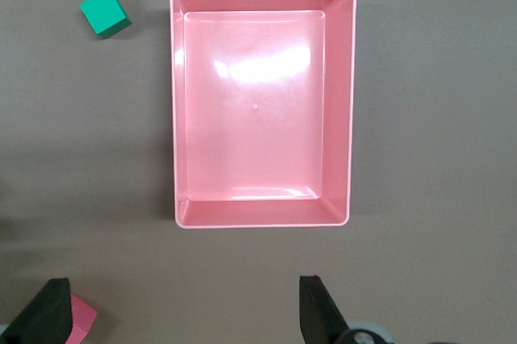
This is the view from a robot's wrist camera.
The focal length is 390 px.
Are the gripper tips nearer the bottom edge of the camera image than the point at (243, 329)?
No.

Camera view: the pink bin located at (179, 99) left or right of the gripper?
Relative to my fingers, the pink bin is on my left.

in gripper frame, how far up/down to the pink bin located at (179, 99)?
The up/down move of the end effector in its own frame that lines it up with the pink bin located at (179, 99) is 0.073 m up.

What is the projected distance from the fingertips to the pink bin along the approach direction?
The along-axis distance from the fingertips to the pink bin works out to 0.403 m.

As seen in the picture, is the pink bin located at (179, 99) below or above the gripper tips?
The pink bin located at (179, 99) appears above the gripper tips in the picture.

